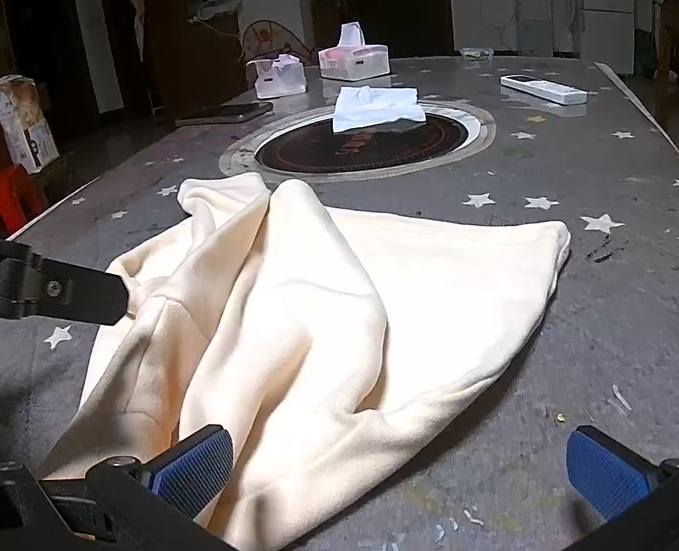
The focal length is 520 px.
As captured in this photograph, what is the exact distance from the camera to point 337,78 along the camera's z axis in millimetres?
913

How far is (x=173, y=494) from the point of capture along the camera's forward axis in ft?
0.317

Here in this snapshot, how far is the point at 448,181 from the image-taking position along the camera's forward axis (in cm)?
42.4

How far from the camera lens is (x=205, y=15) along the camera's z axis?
3.728m

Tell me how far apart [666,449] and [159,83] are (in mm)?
4231

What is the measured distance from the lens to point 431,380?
214 mm

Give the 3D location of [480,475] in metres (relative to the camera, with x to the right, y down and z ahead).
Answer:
(0.052, 0.075, 0.179)

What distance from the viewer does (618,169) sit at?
0.410 m

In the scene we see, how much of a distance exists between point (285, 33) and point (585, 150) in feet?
13.371

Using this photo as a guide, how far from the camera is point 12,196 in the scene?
1716mm

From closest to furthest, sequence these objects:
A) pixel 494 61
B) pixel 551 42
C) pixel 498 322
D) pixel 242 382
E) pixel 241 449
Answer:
pixel 241 449 → pixel 242 382 → pixel 498 322 → pixel 494 61 → pixel 551 42

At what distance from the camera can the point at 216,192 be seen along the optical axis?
0.421m

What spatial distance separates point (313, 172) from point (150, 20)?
3.832 m

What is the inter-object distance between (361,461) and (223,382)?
7.2 centimetres

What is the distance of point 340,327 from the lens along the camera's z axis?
24.2 centimetres

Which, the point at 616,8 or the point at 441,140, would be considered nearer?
the point at 441,140

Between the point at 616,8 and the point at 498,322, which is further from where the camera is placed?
the point at 616,8

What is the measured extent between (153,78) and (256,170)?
4103mm

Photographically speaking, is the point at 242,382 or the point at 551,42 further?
the point at 551,42

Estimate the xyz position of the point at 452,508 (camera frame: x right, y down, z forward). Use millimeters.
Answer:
(39, 84, 169)

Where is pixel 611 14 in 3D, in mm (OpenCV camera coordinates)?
(2228, -2284, 3560)

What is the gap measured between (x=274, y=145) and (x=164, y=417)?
47.4 centimetres

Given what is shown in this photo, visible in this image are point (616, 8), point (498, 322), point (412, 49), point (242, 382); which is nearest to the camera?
point (242, 382)
